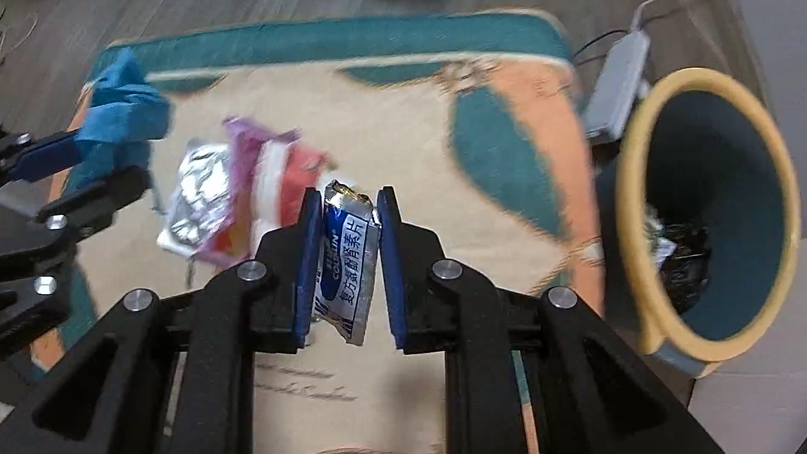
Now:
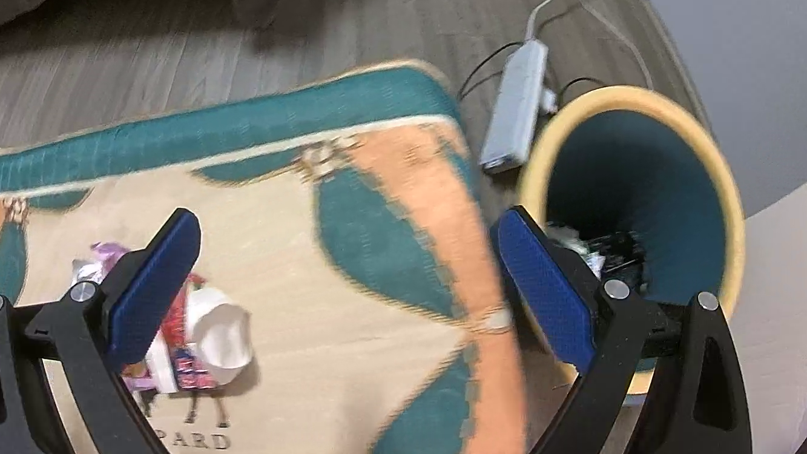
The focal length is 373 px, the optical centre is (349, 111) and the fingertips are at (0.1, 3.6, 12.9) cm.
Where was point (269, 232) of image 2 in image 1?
[404, 132]
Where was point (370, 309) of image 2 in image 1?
[486, 217]
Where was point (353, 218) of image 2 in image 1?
[484, 131]
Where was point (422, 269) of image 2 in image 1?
[538, 188]
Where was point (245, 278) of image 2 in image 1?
[375, 170]
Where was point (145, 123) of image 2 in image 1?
[289, 25]
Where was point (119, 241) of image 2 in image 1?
[253, 122]
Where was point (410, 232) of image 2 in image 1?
[531, 154]
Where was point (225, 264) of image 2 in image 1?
[358, 155]
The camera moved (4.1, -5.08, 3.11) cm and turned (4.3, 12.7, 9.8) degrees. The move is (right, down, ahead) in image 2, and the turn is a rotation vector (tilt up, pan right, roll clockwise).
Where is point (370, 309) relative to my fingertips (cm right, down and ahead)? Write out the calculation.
Same point in image 1: (486, 217)
Lens distortion: too large to triangulate
Depth by eye ≈ 21.9 cm
Right of the camera ≈ 1.4 cm
Down from the camera ≈ 13.0 cm
Offset = (right, down, depth) - fingertips = (1.4, 13.0, 21.9) - (0.1, 3.6, 12.9) = (1.3, 9.4, 9.0) cm
Between the fingers? no
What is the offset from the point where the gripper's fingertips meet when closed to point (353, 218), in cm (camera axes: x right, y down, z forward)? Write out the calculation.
Same point in image 1: (484, 131)
Lens distortion: small
Corrected for the turn = (484, 131) rotated by (-4.3, -12.7, -9.8) degrees = (400, 142)
Disparity in y = 142 - 218 = -76 px
Pixels from centre = 142 - 111 = 31 px
Depth = (focal length × move down - pixels from centre × move ahead) / disparity = (373 × (-5.08) - 31 × 3.11) / (-76) = (-1894.84 - 96.41) / (-76) = -1991.25 / (-76) = 26.2 cm
Right of the camera ≈ 0.3 cm
Down from the camera ≈ 7.7 cm
Offset = (right, down, depth) - fingertips = (0.3, 7.7, 26.2) - (0.1, 3.6, 12.9) = (0.2, 4.1, 13.3) cm
Between the fingers? no
